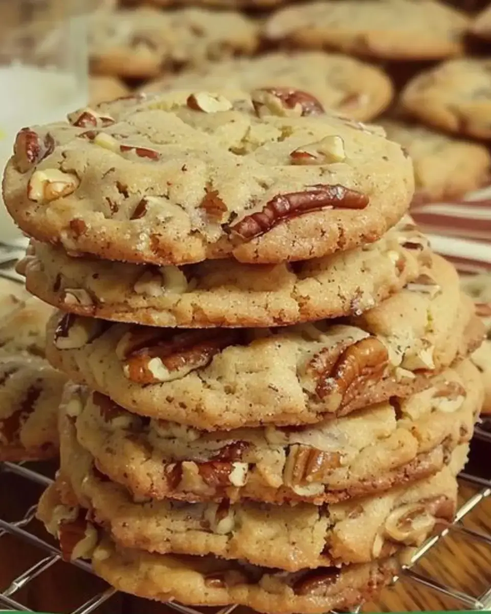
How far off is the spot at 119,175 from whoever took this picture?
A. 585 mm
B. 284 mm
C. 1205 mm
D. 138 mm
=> B
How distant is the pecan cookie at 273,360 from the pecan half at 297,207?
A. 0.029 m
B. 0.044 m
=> A
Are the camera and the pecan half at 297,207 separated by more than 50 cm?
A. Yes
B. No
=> B
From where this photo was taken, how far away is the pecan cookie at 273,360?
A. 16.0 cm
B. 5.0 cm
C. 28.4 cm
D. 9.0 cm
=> C
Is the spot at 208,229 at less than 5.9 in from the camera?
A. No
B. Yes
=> A
